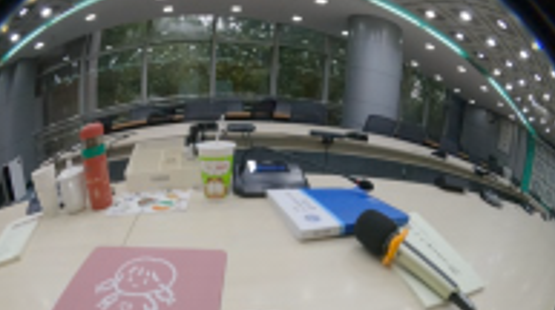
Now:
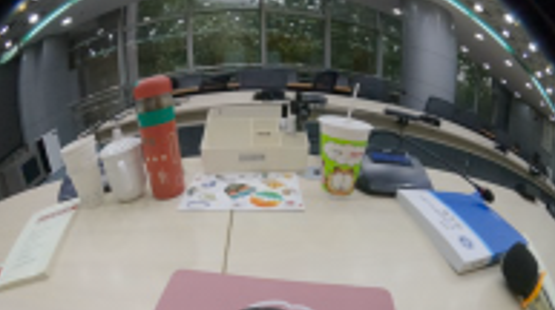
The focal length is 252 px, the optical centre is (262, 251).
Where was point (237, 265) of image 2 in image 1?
[131, 242]
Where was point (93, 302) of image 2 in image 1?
[47, 267]
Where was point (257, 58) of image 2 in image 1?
[207, 89]
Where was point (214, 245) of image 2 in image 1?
[121, 233]
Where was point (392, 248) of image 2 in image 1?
[243, 228]
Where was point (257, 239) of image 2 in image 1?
[148, 228]
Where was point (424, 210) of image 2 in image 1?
[281, 201]
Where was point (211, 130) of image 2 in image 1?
[135, 159]
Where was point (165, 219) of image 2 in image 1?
[96, 221]
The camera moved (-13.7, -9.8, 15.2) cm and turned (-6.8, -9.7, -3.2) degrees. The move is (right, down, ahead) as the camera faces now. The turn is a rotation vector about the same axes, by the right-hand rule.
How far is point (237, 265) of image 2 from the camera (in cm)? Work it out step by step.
Match in image 1: (131, 242)
Lens distortion: too large to triangulate
Depth by eye: about 30.6 cm
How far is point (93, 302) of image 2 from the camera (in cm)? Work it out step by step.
Match in image 1: (47, 267)
Lens distortion: too large to triangulate
Depth by eye: about 25.6 cm
